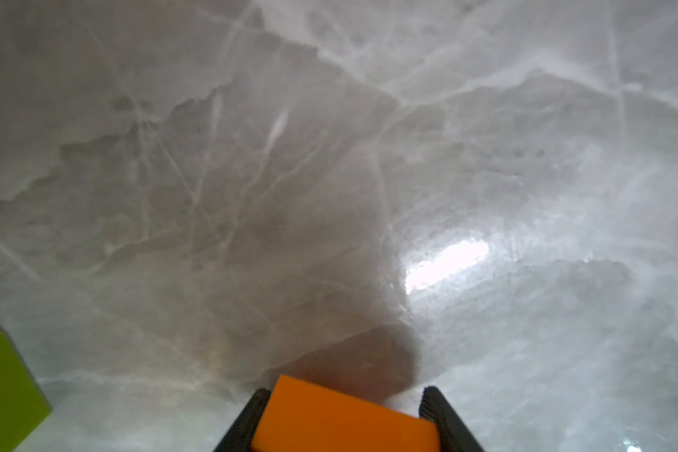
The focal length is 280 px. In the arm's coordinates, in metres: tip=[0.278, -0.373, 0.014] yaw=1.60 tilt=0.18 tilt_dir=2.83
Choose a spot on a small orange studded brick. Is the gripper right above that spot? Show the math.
Small orange studded brick: pixel (344, 437)
Going straight down, the gripper lands at: (343, 386)
Gap right in the image ≈ -0.002 m
Gap up in the image ≈ 0.013 m, after correcting for the viewing angle (in raw pixels, the point is below the landing spot)
Image right, in the arm's axes = (cos(yaw), sin(yaw)) = (cos(1.60), sin(1.60)) = (-0.029, 1.000)
Image up, in the arm's axes = (-sin(yaw), cos(yaw)) = (-1.000, -0.029)
Move = gap right × image right + gap up × image up = -0.002 × (-0.029, 1.000) + 0.013 × (-1.000, -0.029) = (-0.013, -0.002) m
Target = tip + move = (0.278, -0.373) + (-0.013, -0.002) = (0.265, -0.375) m
Length of the move = √((-0.013)² + (-0.002)²) = 0.013 m
Lined up (within 0.02 m)? 0.013 < 0.02, so yes
